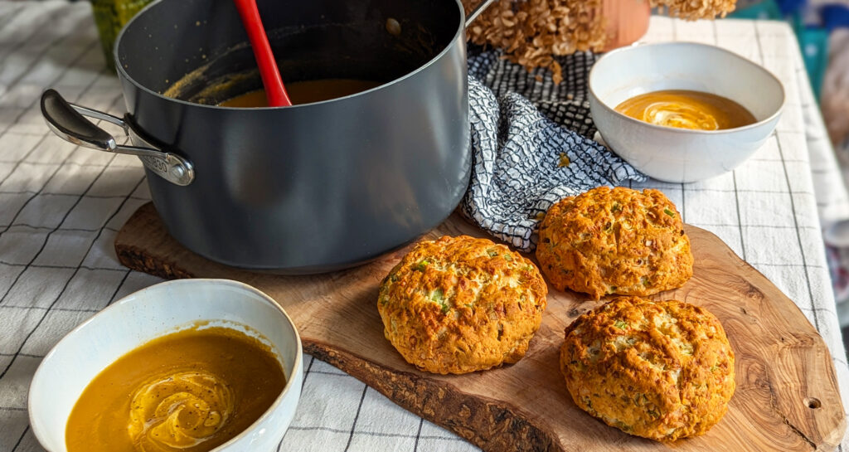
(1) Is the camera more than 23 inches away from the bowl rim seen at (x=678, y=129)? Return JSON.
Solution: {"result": true}
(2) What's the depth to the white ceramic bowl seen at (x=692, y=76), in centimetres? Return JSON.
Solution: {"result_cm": 108.0}
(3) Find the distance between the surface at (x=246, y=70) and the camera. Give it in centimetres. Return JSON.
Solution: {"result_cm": 104.7}
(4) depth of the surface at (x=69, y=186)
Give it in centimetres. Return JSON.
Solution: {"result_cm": 108.8}
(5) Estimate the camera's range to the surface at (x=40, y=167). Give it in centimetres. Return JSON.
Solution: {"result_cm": 111.4}
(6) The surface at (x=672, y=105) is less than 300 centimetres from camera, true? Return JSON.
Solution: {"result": true}
